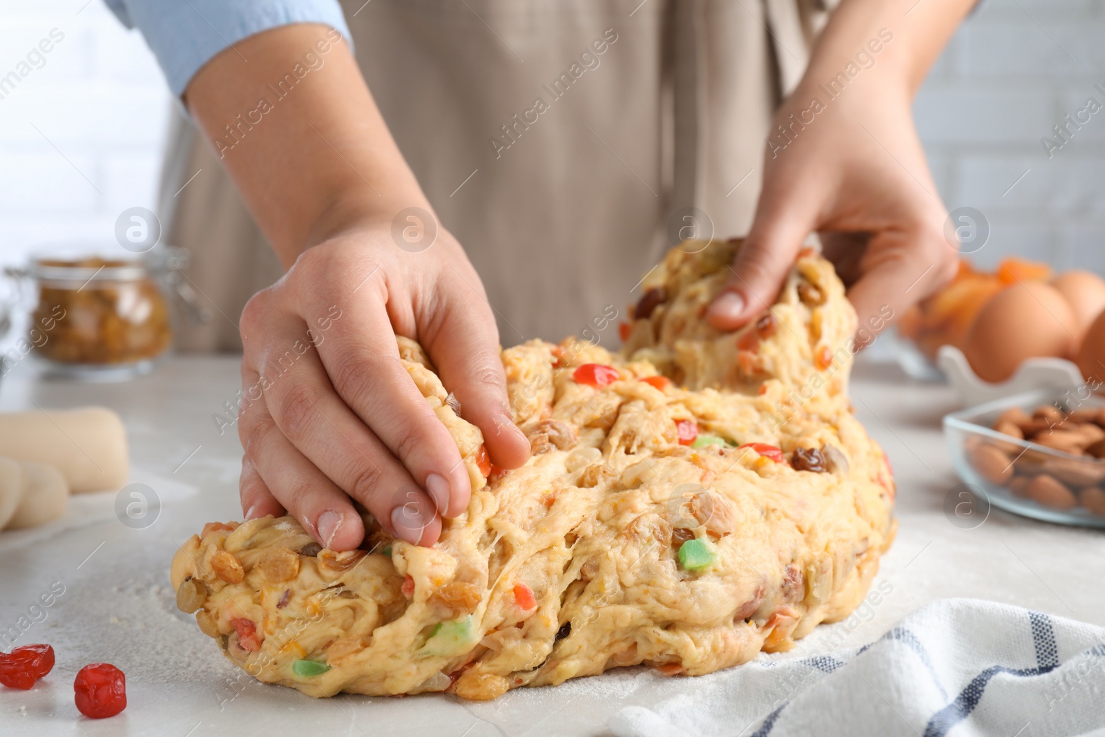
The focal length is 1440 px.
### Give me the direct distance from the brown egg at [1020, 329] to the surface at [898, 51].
~0.175m

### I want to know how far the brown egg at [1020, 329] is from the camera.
~0.742m

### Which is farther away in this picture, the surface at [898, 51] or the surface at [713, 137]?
The surface at [713, 137]

